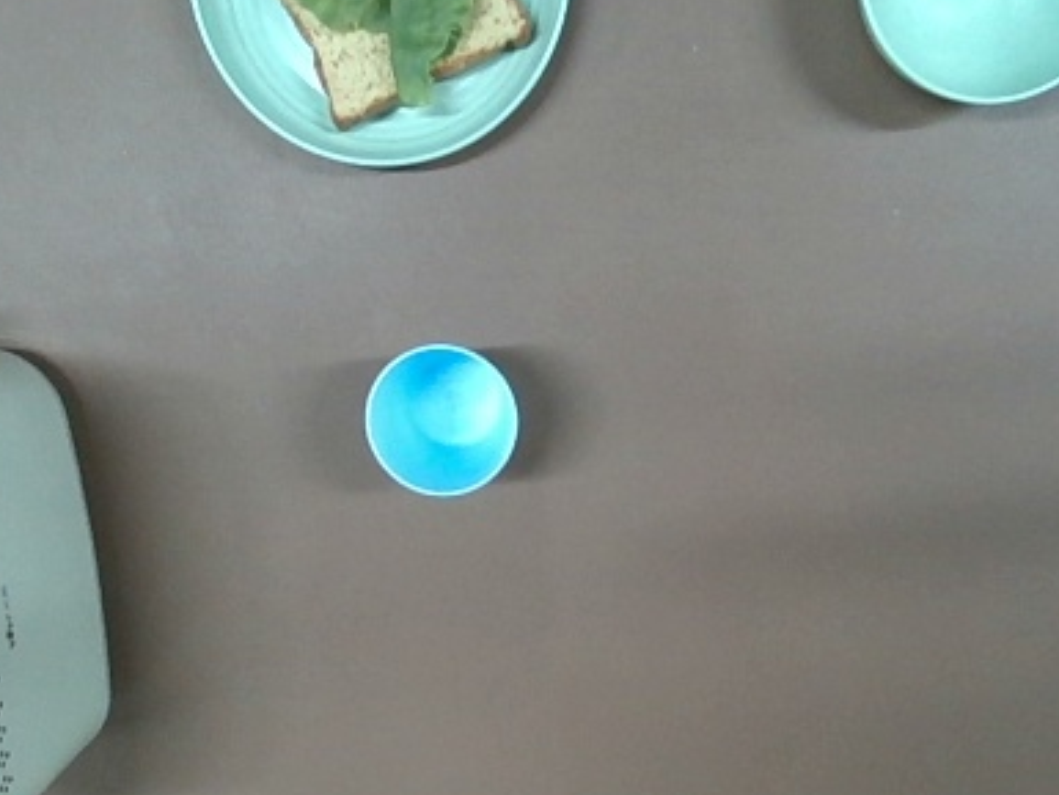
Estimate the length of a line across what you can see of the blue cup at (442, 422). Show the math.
Actual size ≈ 8.5 cm
Edge pixels: (442, 345), (442, 496)
Size in the image = 496 - 345 = 151 px
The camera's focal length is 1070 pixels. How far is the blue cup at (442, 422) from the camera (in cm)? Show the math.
Distance = focal length × actual size / size in the image = 1070 × 8.5 / 151 = 60.2 cm
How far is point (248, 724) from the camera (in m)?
0.664
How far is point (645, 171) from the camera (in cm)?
58.8
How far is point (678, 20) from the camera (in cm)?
57.1
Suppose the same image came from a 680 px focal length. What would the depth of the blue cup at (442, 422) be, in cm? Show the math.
Distance = focal length × actual size / size in the image = 680 × 8.5 / 151 = 38.3 cm
